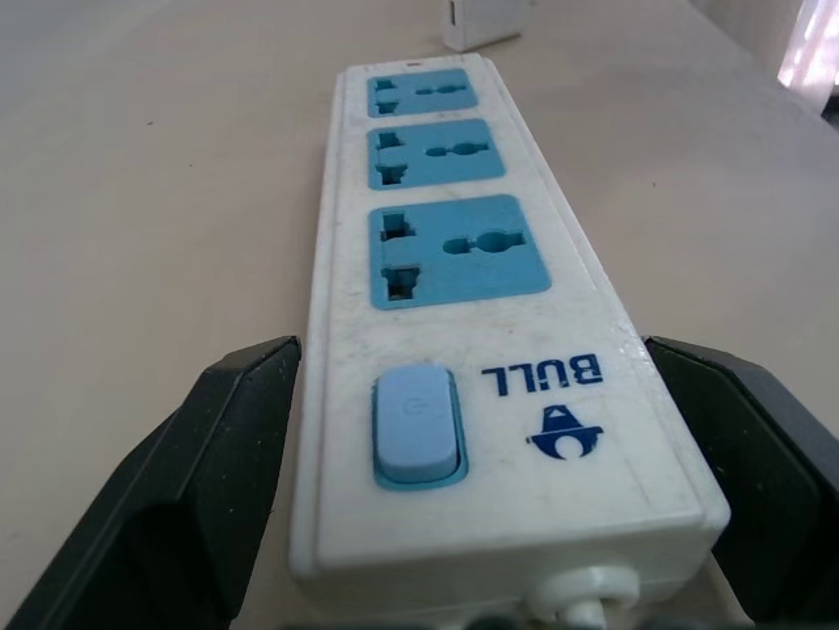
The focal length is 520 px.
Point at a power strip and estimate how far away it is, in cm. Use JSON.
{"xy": [500, 456], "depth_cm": 6.9}
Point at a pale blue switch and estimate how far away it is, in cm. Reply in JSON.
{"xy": [414, 410], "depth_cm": 7.1}
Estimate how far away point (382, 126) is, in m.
0.143
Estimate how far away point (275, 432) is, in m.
0.088
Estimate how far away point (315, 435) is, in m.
0.072
